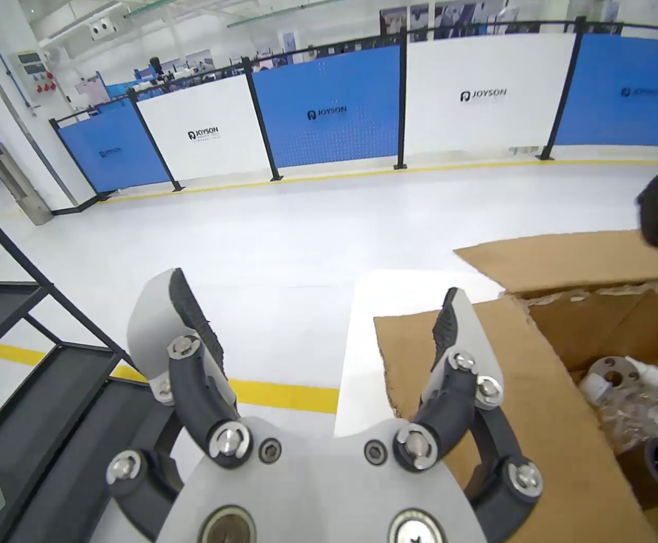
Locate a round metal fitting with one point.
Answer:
(611,375)

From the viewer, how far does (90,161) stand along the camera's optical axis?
10.034ft

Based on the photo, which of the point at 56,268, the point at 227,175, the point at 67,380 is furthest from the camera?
the point at 227,175

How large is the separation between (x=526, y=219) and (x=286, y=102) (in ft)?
7.67

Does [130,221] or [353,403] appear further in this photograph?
[130,221]

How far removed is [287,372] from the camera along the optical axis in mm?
1086

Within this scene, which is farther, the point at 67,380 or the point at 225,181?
the point at 225,181

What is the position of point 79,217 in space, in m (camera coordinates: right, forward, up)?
(-3.193, 2.943, 0.697)

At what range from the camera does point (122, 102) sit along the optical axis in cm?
257.1

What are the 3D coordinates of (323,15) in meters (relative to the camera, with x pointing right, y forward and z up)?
(-0.096, 4.758, 5.058)

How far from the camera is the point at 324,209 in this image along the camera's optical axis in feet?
7.20

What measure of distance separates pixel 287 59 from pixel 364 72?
0.73 metres

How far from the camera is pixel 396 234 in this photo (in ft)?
5.83

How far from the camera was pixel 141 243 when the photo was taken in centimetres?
213.6

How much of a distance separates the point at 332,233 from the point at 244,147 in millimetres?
1714

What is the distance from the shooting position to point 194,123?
2.65 meters

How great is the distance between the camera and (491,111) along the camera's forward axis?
2.32 metres

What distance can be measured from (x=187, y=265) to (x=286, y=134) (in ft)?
5.76
